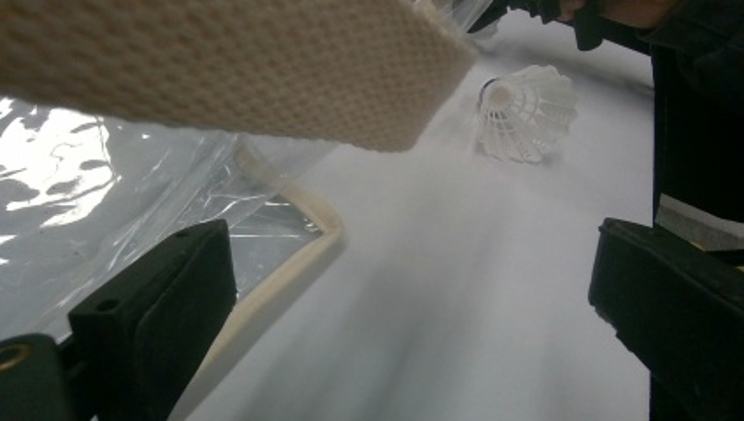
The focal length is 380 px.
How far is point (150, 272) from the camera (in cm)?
6.5
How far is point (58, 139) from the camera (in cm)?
18.6
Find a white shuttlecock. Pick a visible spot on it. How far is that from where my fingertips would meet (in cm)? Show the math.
Where the fingertips would meet: at (404, 236), depth ≈ 11.4 cm
White shuttlecock: at (529, 100), depth ≈ 27.0 cm
Ahead = object depth − fingertip depth = 27.0 − 11.4 = 15.6 cm
Right of the fingertips ≈ 10.2 cm
Down from the fingertips ≈ -8.6 cm
Total distance = √(ahead² + right² + down²) = √(15.6² + 10.2² + (-8.6)²) = 20.5 cm
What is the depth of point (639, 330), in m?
0.08
